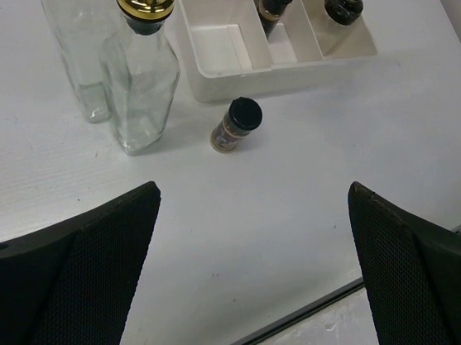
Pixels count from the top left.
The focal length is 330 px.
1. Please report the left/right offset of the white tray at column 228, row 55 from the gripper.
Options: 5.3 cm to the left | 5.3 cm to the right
5.3 cm to the left
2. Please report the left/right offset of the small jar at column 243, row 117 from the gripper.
2.0 cm to the left
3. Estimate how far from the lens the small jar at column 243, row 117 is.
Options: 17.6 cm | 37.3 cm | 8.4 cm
37.3 cm
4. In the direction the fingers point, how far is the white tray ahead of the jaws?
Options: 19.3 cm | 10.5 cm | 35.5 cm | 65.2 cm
35.5 cm
